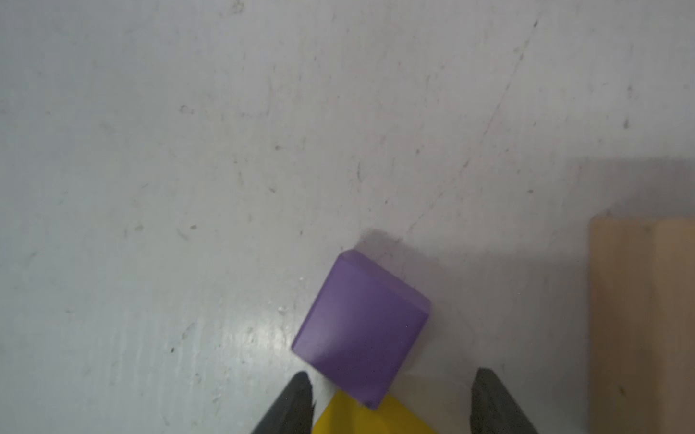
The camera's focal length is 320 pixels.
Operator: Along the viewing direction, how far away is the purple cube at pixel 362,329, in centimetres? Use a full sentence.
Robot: From where the picture was taken, the purple cube at pixel 362,329 is about 8.8 centimetres away.
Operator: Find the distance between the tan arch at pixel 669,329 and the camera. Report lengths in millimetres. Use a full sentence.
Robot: The tan arch at pixel 669,329 has a depth from the camera of 64 millimetres.
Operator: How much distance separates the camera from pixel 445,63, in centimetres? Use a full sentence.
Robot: From where the picture was taken, pixel 445,63 is about 9.3 centimetres away.
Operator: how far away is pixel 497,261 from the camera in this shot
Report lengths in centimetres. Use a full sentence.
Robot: In this image, the depth of pixel 497,261 is roughly 9.2 centimetres.
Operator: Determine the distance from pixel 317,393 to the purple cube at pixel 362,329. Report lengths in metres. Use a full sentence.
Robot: The distance of pixel 317,393 from the purple cube at pixel 362,329 is about 0.032 metres.
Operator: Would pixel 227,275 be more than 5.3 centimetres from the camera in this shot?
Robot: Yes.
